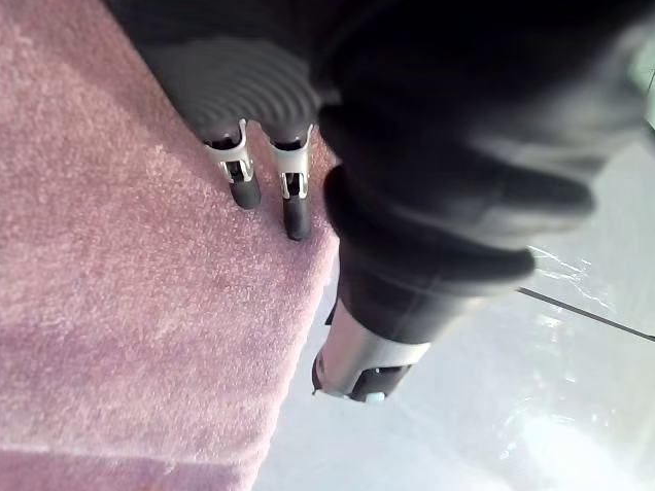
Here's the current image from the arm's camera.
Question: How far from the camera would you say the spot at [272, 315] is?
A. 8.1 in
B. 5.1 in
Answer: A.

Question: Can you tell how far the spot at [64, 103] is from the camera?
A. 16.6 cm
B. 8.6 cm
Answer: A.

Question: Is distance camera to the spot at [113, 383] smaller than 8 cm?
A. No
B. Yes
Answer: A.

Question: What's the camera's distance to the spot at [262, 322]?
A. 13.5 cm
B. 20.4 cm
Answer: B.

